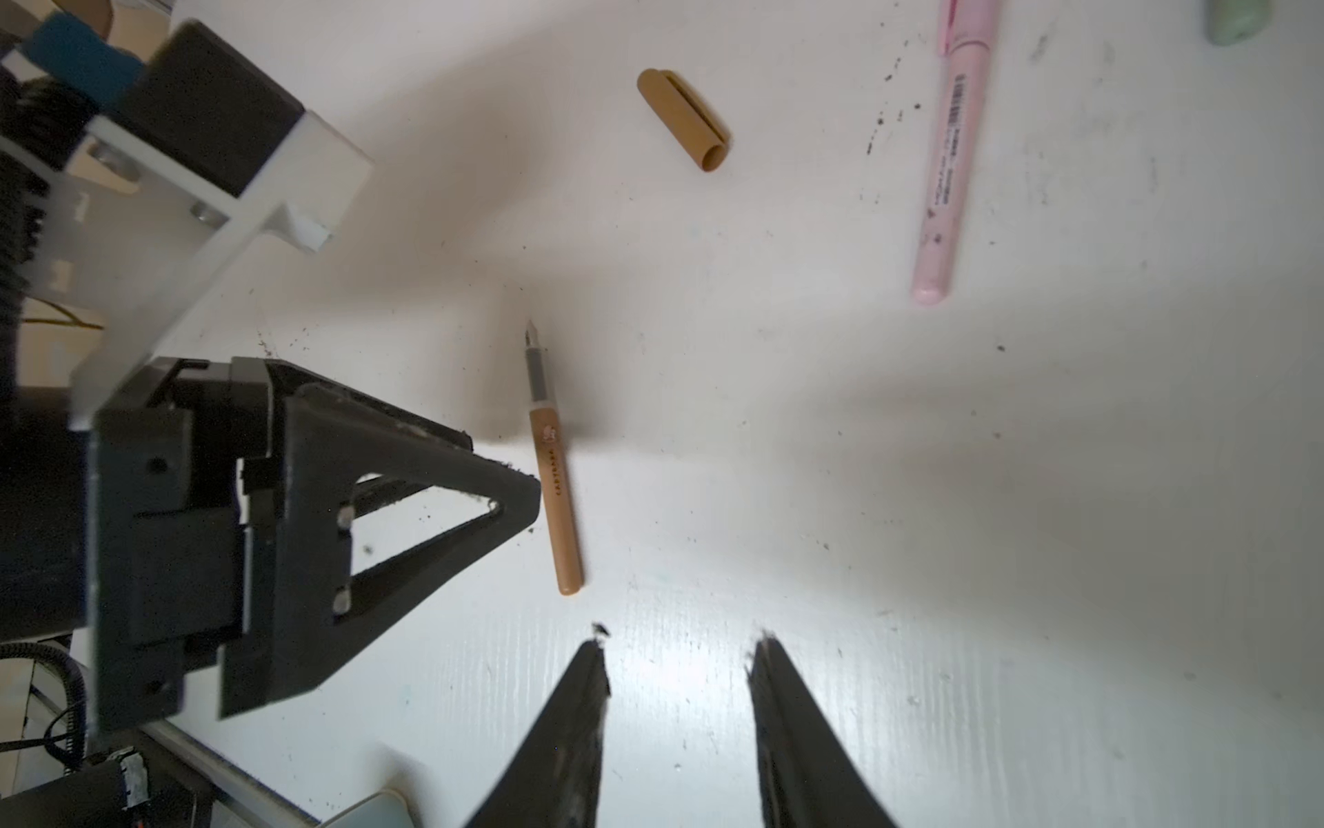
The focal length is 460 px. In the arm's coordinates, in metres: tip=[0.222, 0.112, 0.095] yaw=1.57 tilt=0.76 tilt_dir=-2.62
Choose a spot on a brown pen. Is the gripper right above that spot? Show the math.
Brown pen: pixel (545, 421)
Where the gripper would land: (773, 586)
Offset right in the picture ≈ -0.104 m
Offset up in the picture ≈ 0.062 m
Picture right, in the arm's axes = (cos(yaw), sin(yaw)) = (cos(1.57), sin(1.57)) = (0.001, 1.000)
Picture up, in the arm's axes = (-sin(yaw), cos(yaw)) = (-1.000, 0.001)
Move = offset right × picture right + offset up × picture up = -0.104 × (0.001, 1.000) + 0.062 × (-1.000, 0.001) = (-0.062, -0.104) m
New position = tip + move = (0.222, 0.112) + (-0.062, -0.104) = (0.160, 0.008) m
Distance to move = √((-0.062)² + (-0.104)²) = 0.121 m
Lined up (within 0.02 m)? 0.121 ≥ 0.02, so no
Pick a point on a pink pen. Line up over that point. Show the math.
Pink pen: pixel (972, 53)
Where the gripper would land: (773, 586)
Offset right in the picture ≈ 0.077 m
Offset up in the picture ≈ 0.170 m
Picture right, in the arm's axes = (cos(yaw), sin(yaw)) = (cos(1.57), sin(1.57)) = (0.001, 1.000)
Picture up, in the arm's axes = (-sin(yaw), cos(yaw)) = (-1.000, 0.001)
Move = offset right × picture right + offset up × picture up = 0.077 × (0.001, 1.000) + 0.170 × (-1.000, 0.001) = (-0.170, 0.077) m
New position = tip + move = (0.222, 0.112) + (-0.170, 0.077) = (0.052, 0.189) m
Distance to move = √((-0.170)² + 0.077²) = 0.187 m
Lined up to begin with (within 0.02 m)? 0.187 ≥ 0.02, so no
